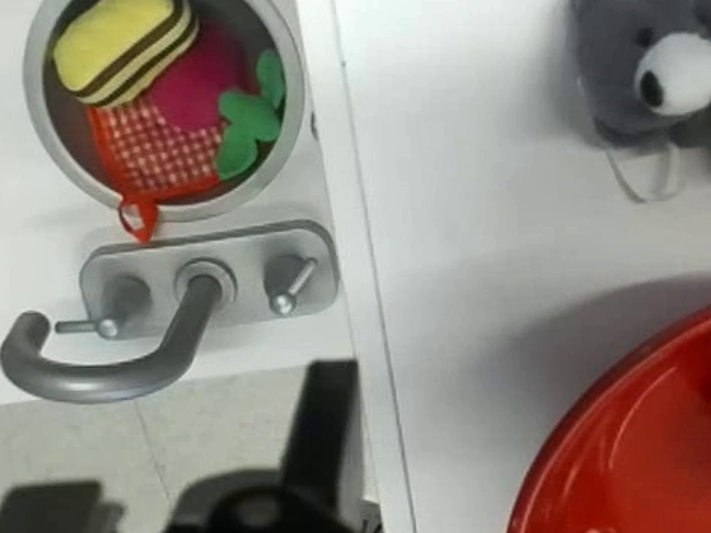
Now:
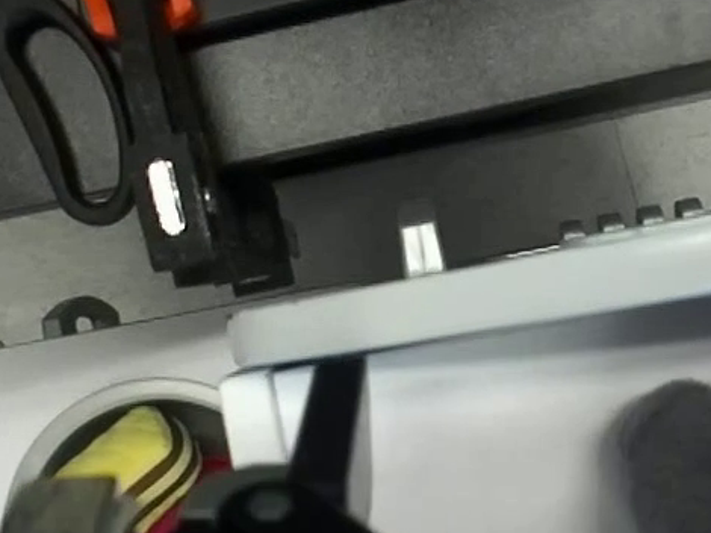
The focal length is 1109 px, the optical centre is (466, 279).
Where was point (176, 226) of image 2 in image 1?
out of view
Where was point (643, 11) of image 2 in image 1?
out of view
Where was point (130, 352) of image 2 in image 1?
out of view
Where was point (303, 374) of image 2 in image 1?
out of view
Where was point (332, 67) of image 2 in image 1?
out of view
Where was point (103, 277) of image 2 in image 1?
out of view
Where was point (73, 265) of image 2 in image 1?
out of view
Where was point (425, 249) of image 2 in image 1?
out of view
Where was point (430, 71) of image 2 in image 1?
out of view
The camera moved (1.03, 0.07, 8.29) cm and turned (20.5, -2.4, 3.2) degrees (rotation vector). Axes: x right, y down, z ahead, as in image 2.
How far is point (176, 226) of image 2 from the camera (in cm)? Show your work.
In image 1: out of view, so can't triangulate
Estimated depth ≈ 27.4 cm
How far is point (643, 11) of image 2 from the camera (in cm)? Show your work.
In image 1: out of view, so can't triangulate
Estimated depth ≈ 31.7 cm
